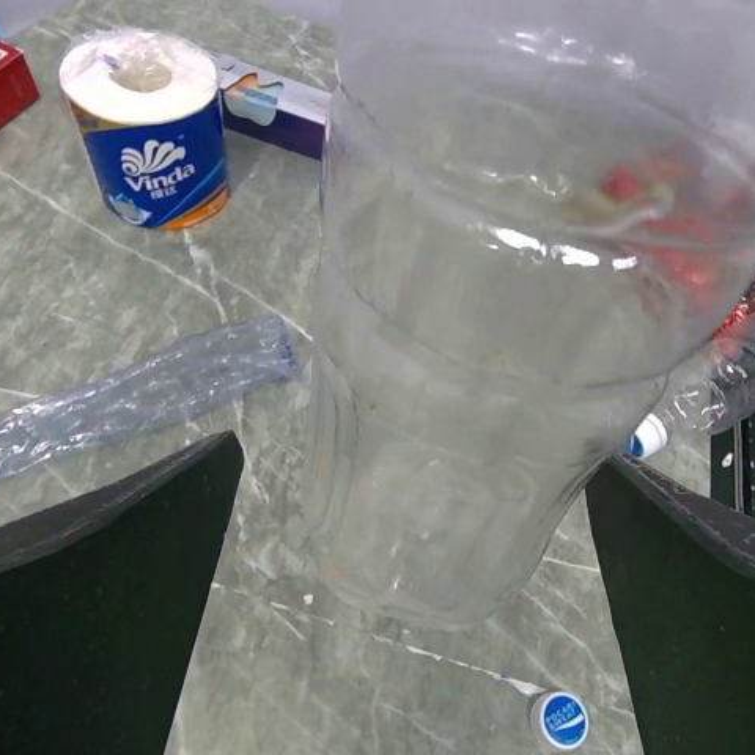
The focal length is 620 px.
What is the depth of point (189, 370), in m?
0.42
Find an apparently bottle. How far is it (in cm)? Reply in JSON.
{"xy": [209, 368], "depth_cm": 42.8}
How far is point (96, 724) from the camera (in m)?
0.09
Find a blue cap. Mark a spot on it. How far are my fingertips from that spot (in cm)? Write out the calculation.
Where the fingertips would meet: at (409, 454), depth: about 14.9 cm
Blue cap: at (559, 719), depth: about 34.4 cm
Ahead = object depth - fingertip depth = 34.4 - 14.9 = 19.5 cm
Right of the fingertips: about 7.7 cm
Down from the fingertips: about 17.3 cm
Total distance = sqrt(ahead^2 + right^2 + down^2) = sqrt(19.5^2 + 7.7^2 + 17.3^2) = 27.2 cm
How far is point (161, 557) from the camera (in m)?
0.11
